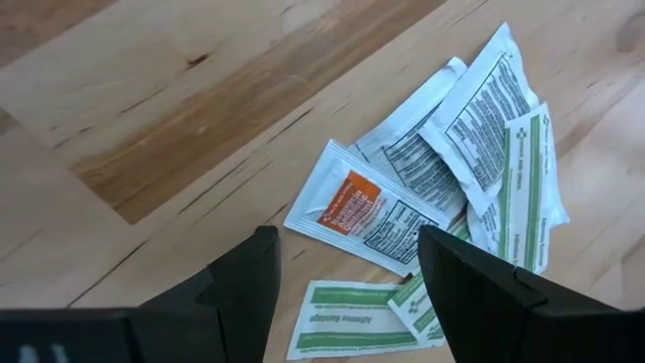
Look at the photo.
(1) Does the hand have to go higher or lower in its camera image to point at the green-and-white strip packet at (348,326)?
Solution: down
